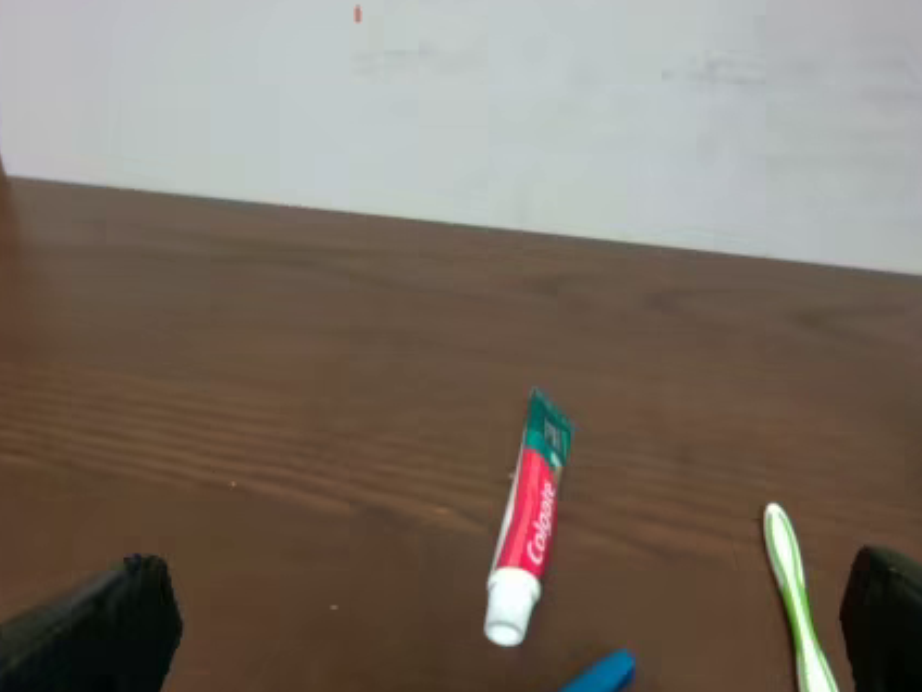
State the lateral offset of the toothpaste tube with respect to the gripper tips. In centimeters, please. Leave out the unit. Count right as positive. +1.5
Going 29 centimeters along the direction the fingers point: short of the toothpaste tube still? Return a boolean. false
